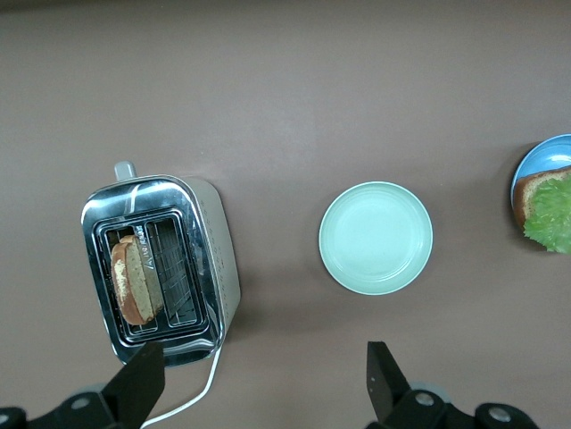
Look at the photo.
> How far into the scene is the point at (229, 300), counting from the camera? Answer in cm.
50.9 cm
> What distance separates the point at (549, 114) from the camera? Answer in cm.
60.3 cm
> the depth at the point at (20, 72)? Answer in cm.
58.6 cm
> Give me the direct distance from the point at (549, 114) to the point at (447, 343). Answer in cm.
44.7 cm
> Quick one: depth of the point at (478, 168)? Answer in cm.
61.0 cm
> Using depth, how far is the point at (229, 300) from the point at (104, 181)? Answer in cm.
31.5 cm
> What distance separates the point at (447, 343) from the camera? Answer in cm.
63.8 cm
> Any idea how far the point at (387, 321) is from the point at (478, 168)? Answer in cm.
31.9 cm
